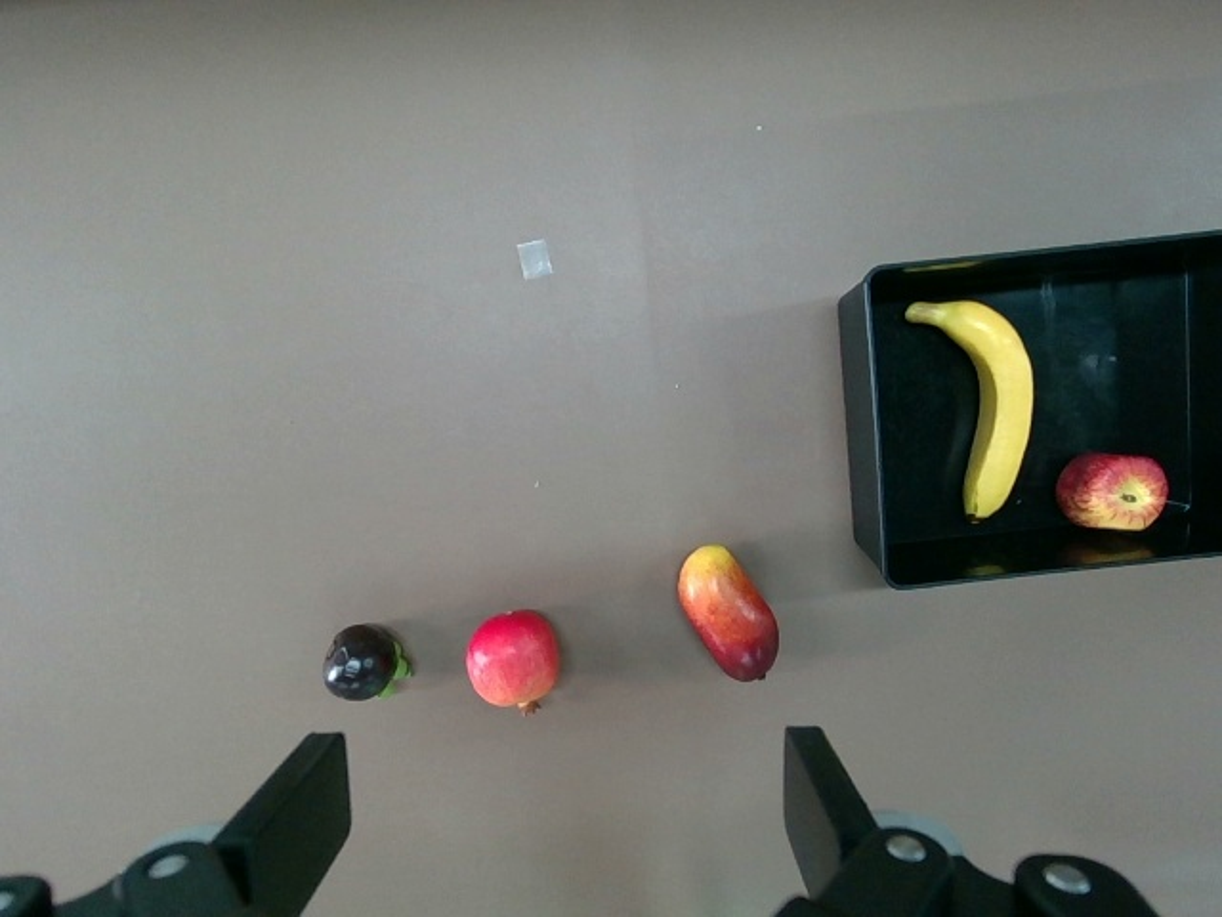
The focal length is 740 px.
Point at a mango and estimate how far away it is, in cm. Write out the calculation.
Pixel: (728, 612)
Edge pixels: (689, 554), (767, 671)
Apparent span = √((767 − 689)² + (671 − 554)²) = 141 px
True span ≈ 11.8 cm
Distance = focal length × true span / apparent span = 740 × 11.8 / 141 = 61.9 cm
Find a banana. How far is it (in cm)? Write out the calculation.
Pixel: (993, 398)
Edge pixels: (956, 300), (1013, 488)
Apparent span = √((1013 − 956)² + (488 − 300)²) = 196 px
True span ≈ 16.3 cm
Distance = focal length × true span / apparent span = 740 × 16.3 / 196 = 61.5 cm
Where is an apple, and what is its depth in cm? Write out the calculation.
Pixel: (1110, 490)
Edge pixels: (1110, 529), (1114, 455)
Apparent span = √((1114 − 1110)² + (529 − 455)²) = 74 px
True span ≈ 6.0 cm
Distance = focal length × true span / apparent span = 740 × 6.0 / 74 = 60.0 cm
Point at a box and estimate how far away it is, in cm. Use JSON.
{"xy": [865, 442], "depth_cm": 57.7}
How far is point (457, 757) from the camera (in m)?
0.675
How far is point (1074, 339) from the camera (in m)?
0.633
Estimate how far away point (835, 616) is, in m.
0.661
